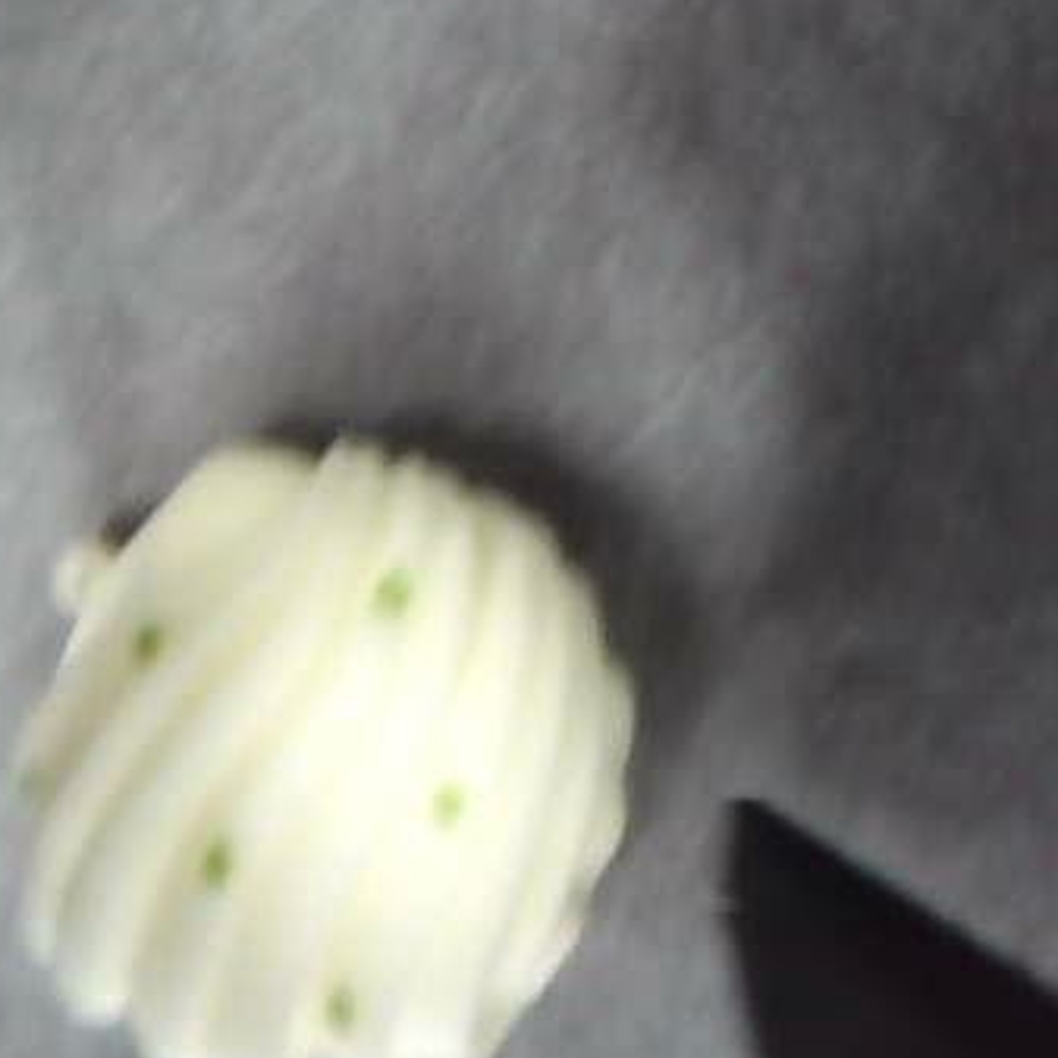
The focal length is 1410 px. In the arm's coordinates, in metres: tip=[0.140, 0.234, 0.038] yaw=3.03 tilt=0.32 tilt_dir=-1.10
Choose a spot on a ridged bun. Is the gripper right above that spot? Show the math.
Ridged bun: pixel (324, 773)
Spot straight below the gripper: (344, 853)
Offset right in the image ~ 0.001 m
Offset up in the image ~ 0.011 m
Image right, in the arm's axes = (cos(yaw), sin(yaw)) = (cos(3.03), sin(3.03)) = (-0.994, 0.111)
Image up, in the arm's axes = (-sin(yaw), cos(yaw)) = (-0.111, -0.994)
Move = offset right * image right + offset up * image up = 0.001 * (-0.994, 0.111) + 0.011 * (-0.111, -0.994) = (-0.002, -0.011) m
New position = tip + move = (0.140, 0.234) + (-0.002, -0.011) = (0.138, 0.223) m
Length of the move = sqrt((-0.002)**2 + (-0.011)**2) = 0.011 m
Lined up (within 0.02 m)? 0.011 < 0.02, so yes
